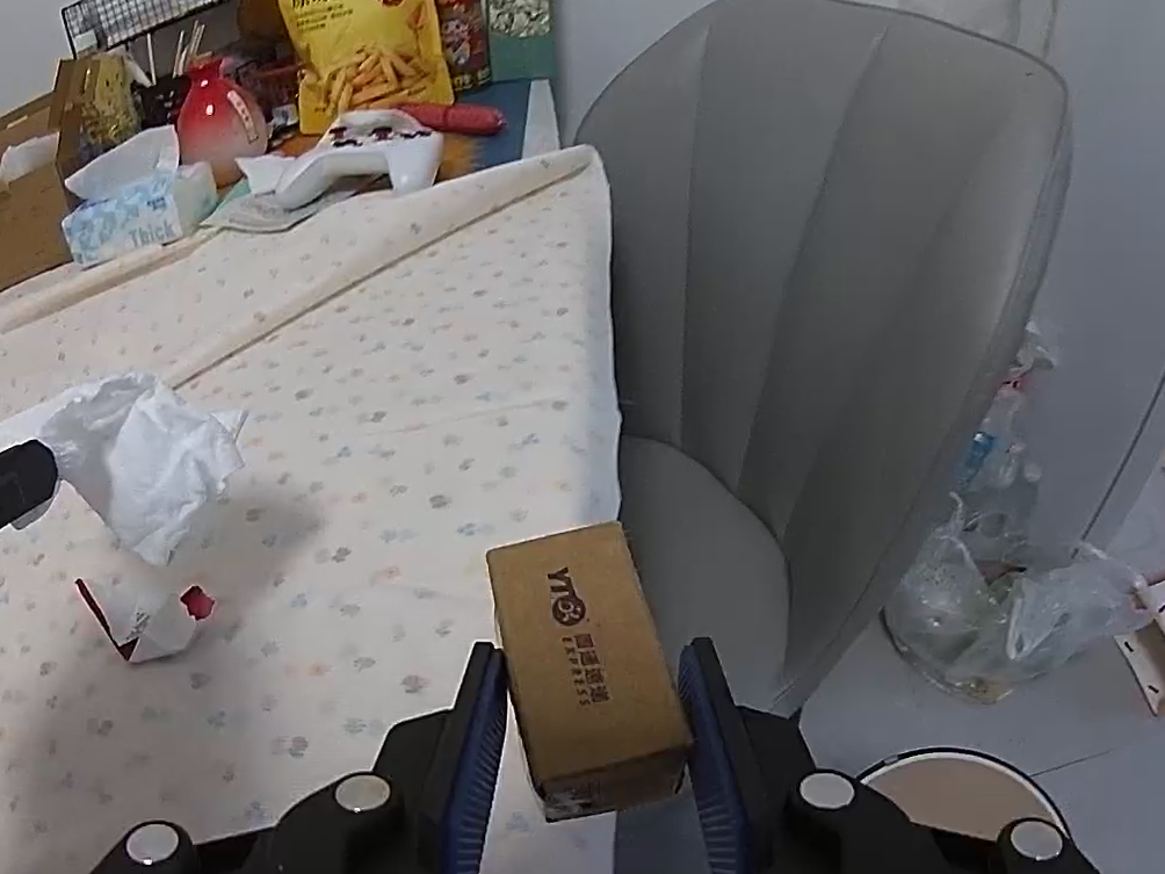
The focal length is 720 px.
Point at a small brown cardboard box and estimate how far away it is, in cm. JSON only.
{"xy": [602, 730], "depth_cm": 10.7}
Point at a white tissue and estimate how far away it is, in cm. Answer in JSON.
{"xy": [138, 452], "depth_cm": 20.6}
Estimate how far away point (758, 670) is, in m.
0.561
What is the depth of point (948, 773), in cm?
51.4
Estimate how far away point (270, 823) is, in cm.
20.1
